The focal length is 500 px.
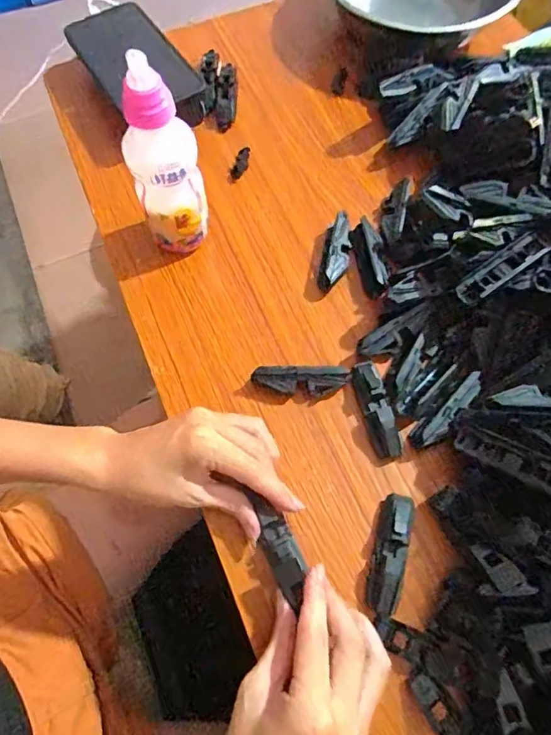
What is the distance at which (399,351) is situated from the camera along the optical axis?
392 mm

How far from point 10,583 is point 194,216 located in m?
0.368

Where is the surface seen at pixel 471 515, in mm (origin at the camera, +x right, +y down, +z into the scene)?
(128, 96, 328)

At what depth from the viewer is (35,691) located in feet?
1.349

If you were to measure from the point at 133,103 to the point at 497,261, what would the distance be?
267mm

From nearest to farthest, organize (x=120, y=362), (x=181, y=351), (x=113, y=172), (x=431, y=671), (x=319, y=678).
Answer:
1. (x=319, y=678)
2. (x=431, y=671)
3. (x=181, y=351)
4. (x=113, y=172)
5. (x=120, y=362)

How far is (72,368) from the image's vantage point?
107.8 centimetres

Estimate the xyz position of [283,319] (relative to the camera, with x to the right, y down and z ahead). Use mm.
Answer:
(7, -39, 414)

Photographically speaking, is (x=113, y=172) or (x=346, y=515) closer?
(x=346, y=515)

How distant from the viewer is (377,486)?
0.357 m

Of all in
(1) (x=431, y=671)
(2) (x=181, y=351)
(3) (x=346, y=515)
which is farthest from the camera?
(2) (x=181, y=351)

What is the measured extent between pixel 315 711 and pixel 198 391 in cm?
22.1

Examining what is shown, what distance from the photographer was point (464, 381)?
371 mm

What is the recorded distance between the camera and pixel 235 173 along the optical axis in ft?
1.549

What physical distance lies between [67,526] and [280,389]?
11.59 inches

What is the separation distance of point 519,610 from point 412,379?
0.159 metres

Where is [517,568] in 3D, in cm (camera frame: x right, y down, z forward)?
(14.4, 12.0, 30.0)

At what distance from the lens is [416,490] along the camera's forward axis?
354 millimetres

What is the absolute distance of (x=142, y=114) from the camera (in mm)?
321

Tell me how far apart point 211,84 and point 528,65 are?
29.9 cm

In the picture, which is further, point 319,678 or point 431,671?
point 431,671

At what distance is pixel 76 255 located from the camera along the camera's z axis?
3.980ft

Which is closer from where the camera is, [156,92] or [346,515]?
[156,92]
